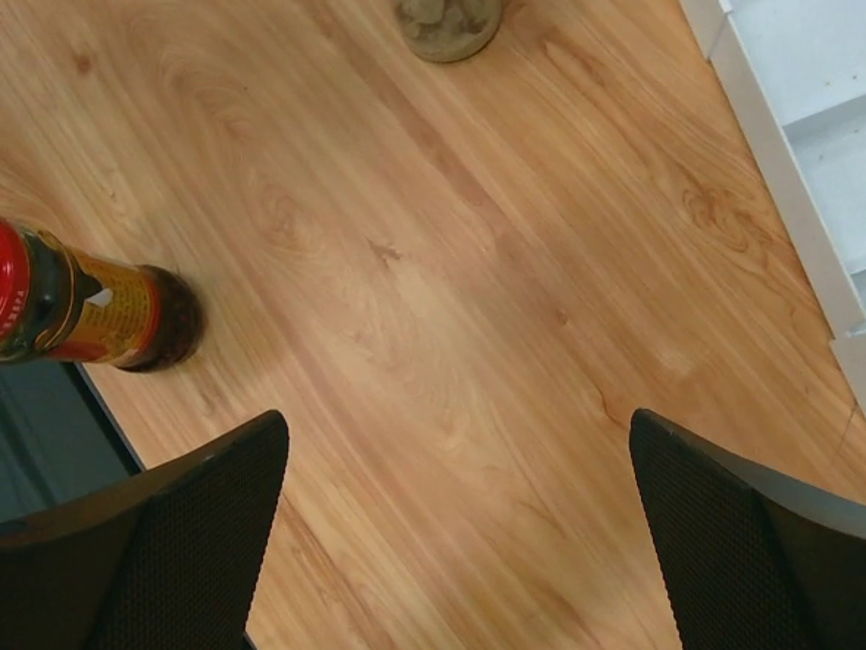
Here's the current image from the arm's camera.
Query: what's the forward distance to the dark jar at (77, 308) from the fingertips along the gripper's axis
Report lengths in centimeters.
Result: 10cm
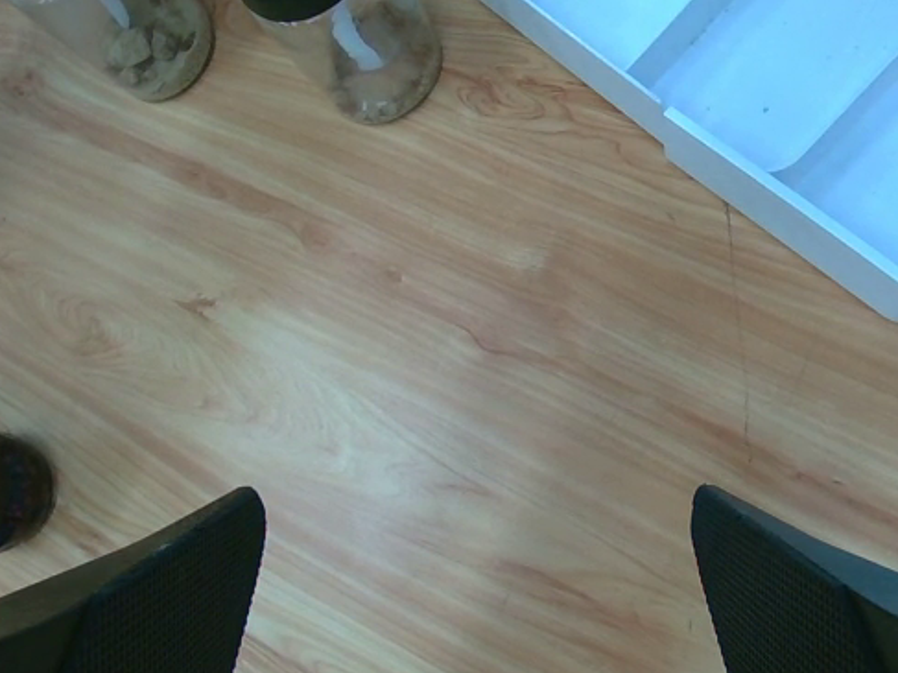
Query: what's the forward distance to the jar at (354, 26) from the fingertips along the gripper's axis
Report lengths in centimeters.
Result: 23cm
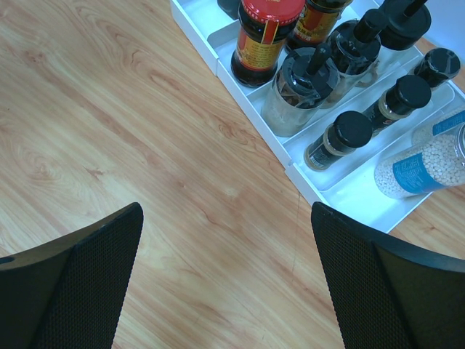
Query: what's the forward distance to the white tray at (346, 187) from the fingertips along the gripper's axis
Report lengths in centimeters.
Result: 16cm
